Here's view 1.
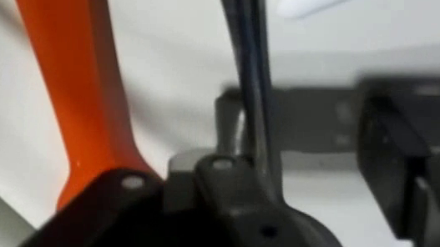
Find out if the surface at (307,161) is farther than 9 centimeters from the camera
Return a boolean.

True

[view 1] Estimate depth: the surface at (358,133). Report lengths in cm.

The z-distance from the camera to the surface at (358,133) is 17.8 centimeters.

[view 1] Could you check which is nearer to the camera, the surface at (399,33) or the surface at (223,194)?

Out of the surface at (399,33) and the surface at (223,194), closest to the camera is the surface at (223,194).

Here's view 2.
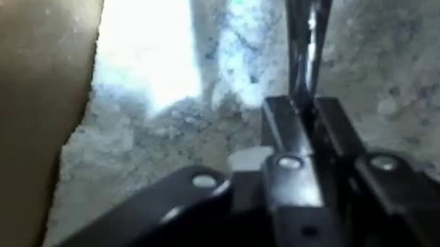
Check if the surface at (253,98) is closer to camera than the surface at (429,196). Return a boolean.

False

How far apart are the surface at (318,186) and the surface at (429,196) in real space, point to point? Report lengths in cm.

The surface at (318,186) and the surface at (429,196) sit about 2.0 centimeters from each other.

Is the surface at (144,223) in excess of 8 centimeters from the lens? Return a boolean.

True

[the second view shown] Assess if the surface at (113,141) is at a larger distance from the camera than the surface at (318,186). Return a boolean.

True

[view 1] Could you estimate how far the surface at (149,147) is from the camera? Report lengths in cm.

The surface at (149,147) lies at roughly 18.4 centimeters from the camera.

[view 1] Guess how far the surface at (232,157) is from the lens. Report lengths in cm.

The camera is separated from the surface at (232,157) by 13.2 centimeters.

